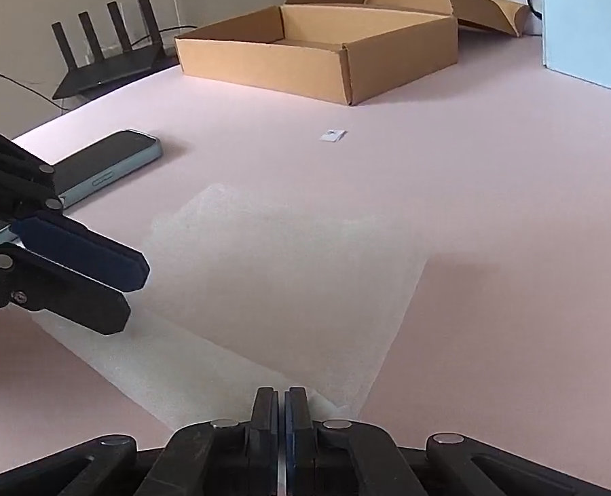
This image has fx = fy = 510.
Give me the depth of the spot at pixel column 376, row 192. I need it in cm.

28.4

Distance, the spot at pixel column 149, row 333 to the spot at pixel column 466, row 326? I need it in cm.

12.8

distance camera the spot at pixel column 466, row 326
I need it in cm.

19.2

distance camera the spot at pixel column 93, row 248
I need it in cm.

18.7

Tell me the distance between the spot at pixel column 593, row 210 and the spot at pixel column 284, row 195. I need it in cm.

17.6

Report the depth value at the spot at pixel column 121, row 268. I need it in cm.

19.3

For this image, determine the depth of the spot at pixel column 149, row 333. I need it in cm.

19.8

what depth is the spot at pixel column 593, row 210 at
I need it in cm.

24.2

